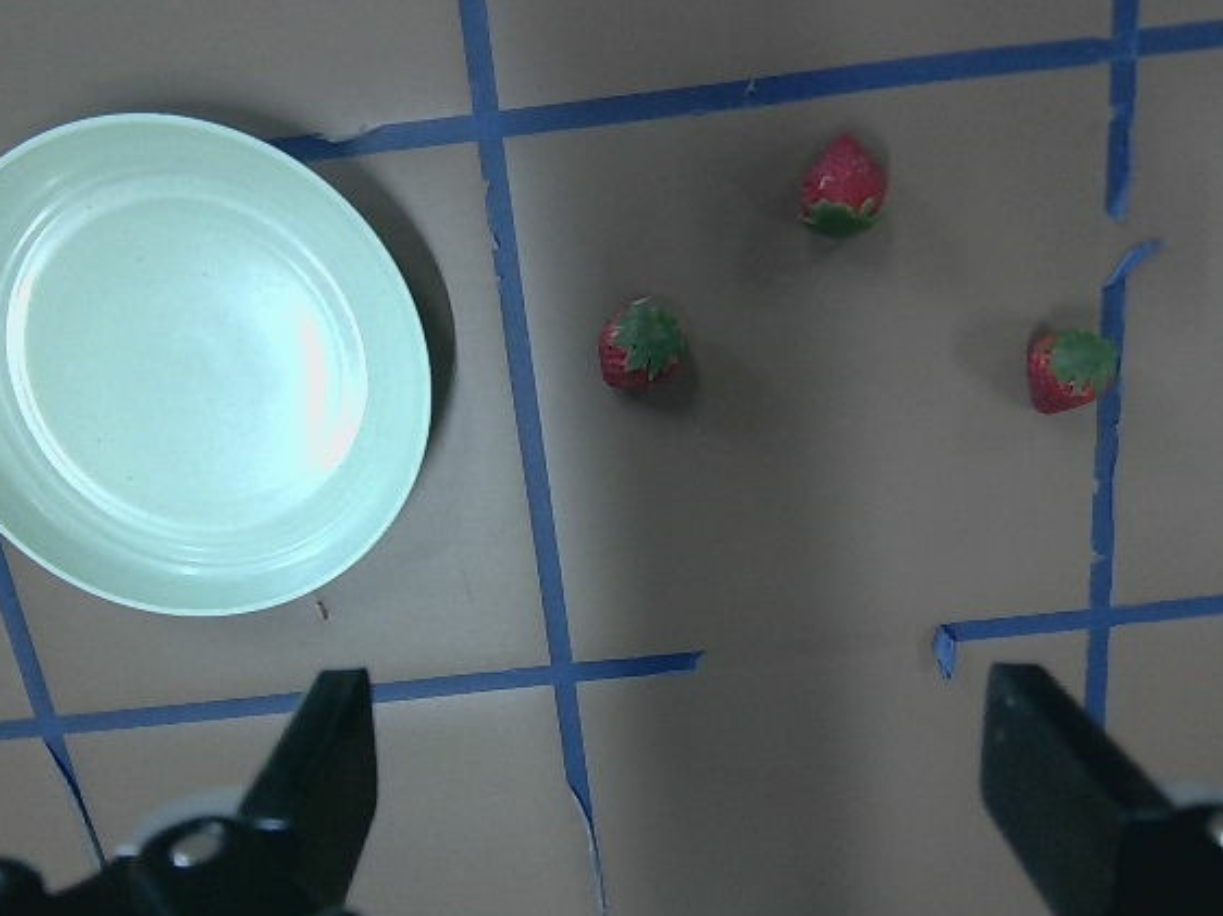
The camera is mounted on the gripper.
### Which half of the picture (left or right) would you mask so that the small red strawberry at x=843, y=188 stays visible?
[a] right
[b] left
b

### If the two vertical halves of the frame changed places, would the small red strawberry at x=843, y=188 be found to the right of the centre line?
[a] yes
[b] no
b

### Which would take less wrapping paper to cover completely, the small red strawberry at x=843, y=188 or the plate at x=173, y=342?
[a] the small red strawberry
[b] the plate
a

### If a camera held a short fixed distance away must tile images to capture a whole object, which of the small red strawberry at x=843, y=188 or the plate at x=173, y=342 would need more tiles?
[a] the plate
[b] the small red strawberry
a

